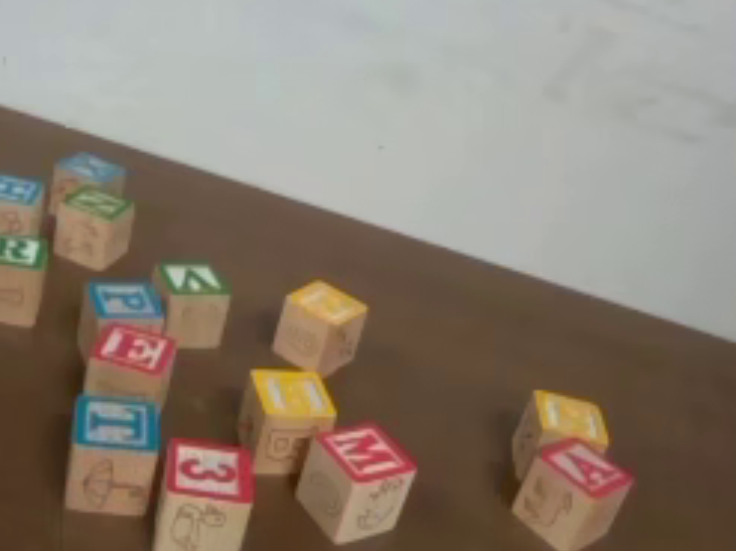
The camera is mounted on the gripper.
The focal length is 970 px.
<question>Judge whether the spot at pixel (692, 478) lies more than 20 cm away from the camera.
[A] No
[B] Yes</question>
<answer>[B]</answer>
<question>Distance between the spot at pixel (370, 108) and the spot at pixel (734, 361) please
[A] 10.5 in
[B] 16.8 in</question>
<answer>[A]</answer>
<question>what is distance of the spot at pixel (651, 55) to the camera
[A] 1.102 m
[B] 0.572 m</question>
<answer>[B]</answer>
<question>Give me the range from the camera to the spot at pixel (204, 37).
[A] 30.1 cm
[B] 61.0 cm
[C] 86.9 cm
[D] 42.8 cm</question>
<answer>[B]</answer>
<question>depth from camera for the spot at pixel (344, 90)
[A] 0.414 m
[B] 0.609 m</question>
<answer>[B]</answer>
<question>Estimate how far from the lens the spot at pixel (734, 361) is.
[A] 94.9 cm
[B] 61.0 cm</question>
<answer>[B]</answer>
